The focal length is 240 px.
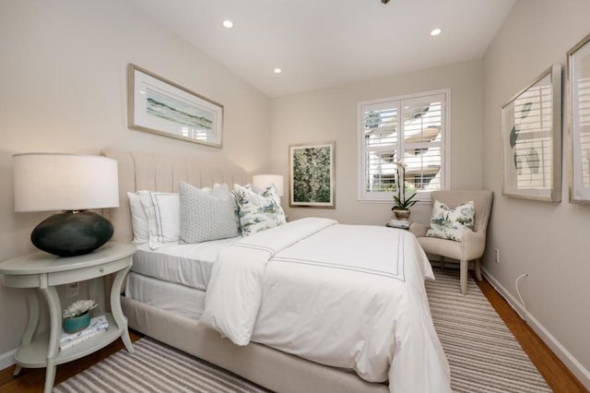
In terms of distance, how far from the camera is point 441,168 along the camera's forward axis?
325cm

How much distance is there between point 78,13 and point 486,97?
4.03 meters

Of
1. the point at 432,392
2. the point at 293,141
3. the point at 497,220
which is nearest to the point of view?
the point at 432,392

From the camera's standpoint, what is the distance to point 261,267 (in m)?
1.25

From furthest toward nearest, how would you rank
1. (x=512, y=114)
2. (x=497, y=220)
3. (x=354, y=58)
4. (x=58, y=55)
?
1. (x=354, y=58)
2. (x=497, y=220)
3. (x=512, y=114)
4. (x=58, y=55)

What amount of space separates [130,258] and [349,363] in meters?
1.45

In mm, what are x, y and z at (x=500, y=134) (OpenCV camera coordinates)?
(2062, -626, 2432)

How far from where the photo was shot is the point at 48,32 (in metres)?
1.62

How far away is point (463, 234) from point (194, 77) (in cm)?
332

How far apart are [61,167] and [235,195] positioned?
1.16 meters

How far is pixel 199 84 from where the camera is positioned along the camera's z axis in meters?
2.77

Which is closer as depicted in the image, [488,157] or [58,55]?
[58,55]

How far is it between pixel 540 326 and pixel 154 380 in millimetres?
2549

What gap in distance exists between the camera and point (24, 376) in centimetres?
140

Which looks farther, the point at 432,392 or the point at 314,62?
the point at 314,62

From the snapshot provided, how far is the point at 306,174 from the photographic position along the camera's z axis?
398cm

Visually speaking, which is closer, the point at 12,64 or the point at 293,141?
the point at 12,64

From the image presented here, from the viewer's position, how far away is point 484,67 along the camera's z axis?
2943 mm

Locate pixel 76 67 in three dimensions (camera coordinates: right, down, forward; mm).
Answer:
(-1590, -938, 1764)

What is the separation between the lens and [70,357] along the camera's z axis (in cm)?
131

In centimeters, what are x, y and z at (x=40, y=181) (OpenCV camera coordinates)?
(-136, -8, 129)

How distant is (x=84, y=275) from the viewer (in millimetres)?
1337

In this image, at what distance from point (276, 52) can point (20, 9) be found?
81.3 inches
